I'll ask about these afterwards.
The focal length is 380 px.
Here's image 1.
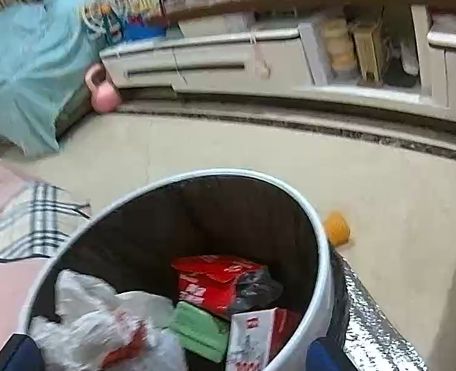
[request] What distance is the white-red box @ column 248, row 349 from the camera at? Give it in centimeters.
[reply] 24.1 centimeters
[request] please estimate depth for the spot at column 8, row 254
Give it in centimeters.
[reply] 34.1 centimeters
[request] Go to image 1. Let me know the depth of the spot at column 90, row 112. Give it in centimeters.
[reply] 205.7 centimeters
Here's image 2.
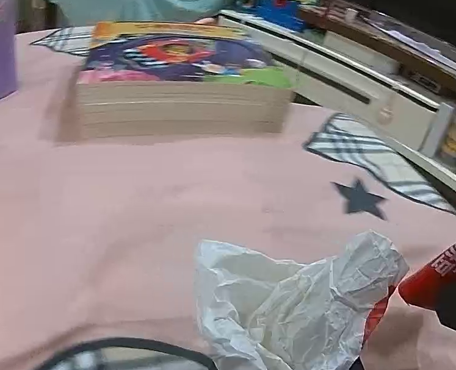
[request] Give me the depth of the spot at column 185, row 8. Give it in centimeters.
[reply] 168.7 centimeters
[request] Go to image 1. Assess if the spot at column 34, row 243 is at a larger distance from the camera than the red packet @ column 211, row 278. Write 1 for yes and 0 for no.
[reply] 1
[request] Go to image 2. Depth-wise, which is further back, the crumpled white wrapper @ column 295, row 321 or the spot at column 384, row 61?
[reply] The spot at column 384, row 61
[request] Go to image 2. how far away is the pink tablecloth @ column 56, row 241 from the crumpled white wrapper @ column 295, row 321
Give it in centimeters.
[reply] 14.9 centimeters
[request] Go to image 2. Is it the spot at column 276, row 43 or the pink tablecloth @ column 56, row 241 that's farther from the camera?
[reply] The spot at column 276, row 43
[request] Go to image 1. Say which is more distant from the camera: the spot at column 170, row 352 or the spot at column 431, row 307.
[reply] The spot at column 431, row 307
